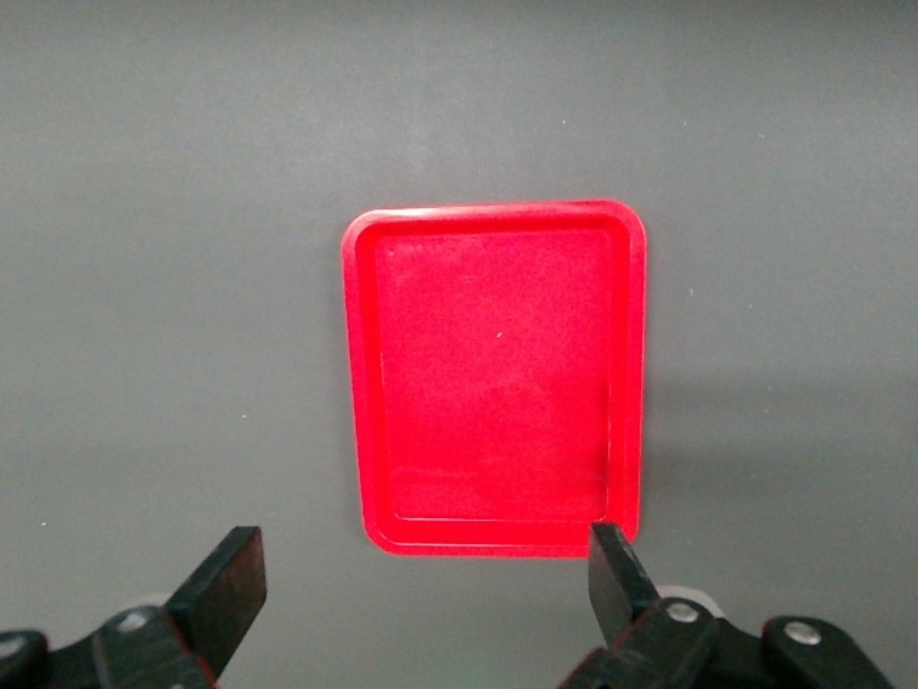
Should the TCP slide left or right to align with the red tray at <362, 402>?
Left, that's it.
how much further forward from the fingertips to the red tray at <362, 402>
36.2 cm in the pointing direction.
